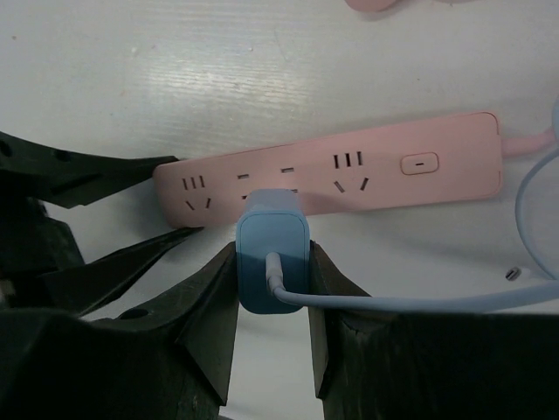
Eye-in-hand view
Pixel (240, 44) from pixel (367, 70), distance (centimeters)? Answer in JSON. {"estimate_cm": 8.4}
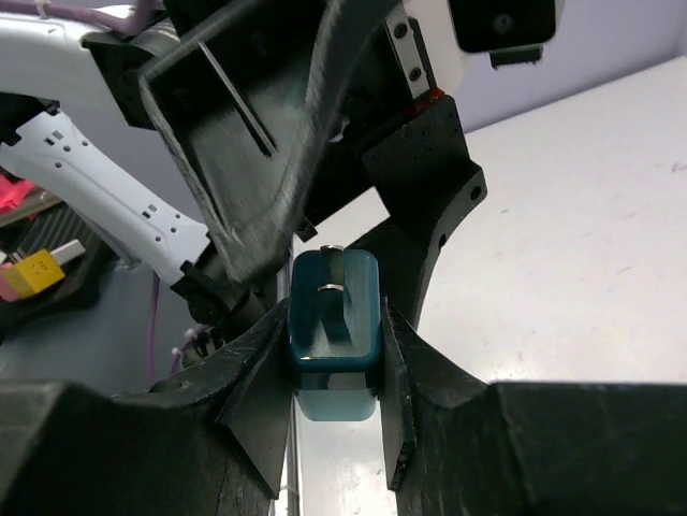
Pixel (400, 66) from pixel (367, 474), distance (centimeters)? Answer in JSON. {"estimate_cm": 35.6}
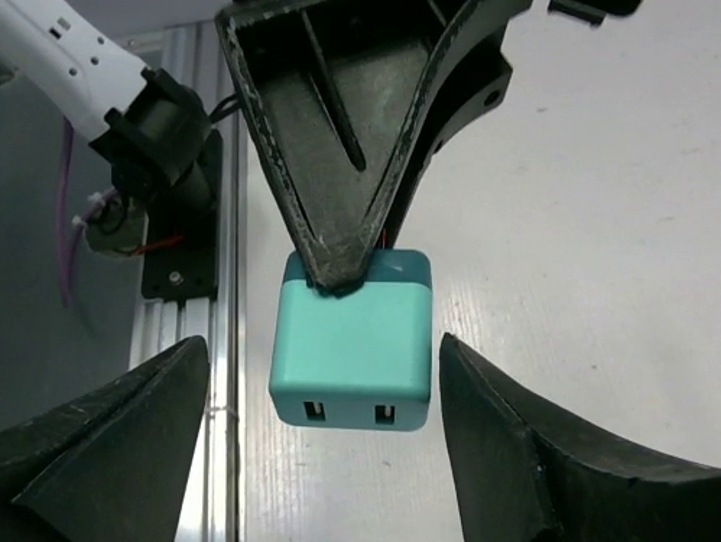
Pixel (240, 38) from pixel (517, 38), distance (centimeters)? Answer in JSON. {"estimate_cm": 56.2}
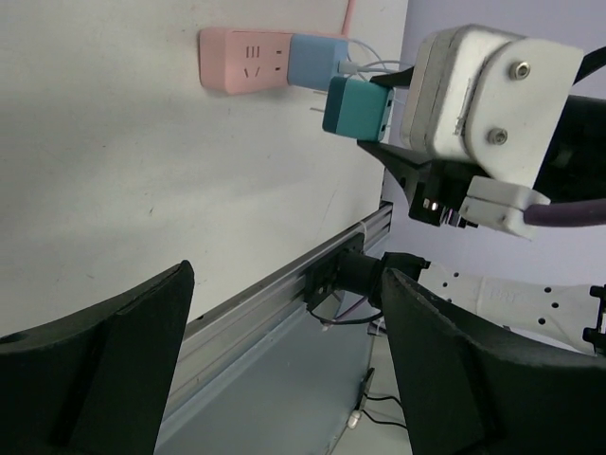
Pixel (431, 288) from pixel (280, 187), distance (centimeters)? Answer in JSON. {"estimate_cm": 24.5}
